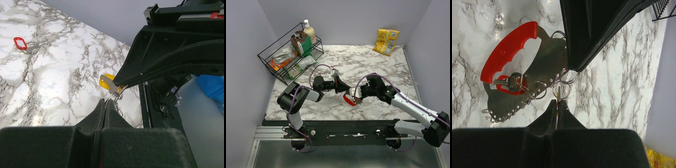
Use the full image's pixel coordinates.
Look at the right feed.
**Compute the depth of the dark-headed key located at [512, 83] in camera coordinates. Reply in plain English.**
The dark-headed key located at [512, 83] appears at a camera distance of 171 millimetres.

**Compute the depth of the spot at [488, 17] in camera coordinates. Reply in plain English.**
The spot at [488, 17] appears at a camera distance of 229 millimetres.

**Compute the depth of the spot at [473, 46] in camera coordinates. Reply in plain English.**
The spot at [473, 46] appears at a camera distance of 224 millimetres.

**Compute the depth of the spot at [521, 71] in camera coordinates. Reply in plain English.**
The spot at [521, 71] appears at a camera distance of 270 millimetres.

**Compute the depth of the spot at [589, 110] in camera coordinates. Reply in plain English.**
The spot at [589, 110] appears at a camera distance of 387 millimetres.

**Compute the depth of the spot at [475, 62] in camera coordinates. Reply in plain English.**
The spot at [475, 62] appears at a camera distance of 229 millimetres.

